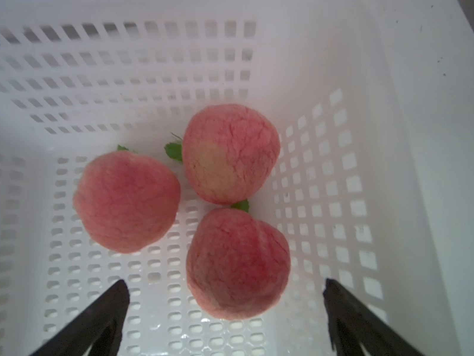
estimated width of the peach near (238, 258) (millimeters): 60
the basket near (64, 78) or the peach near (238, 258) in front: peach
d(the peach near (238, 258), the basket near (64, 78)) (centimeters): 14.9
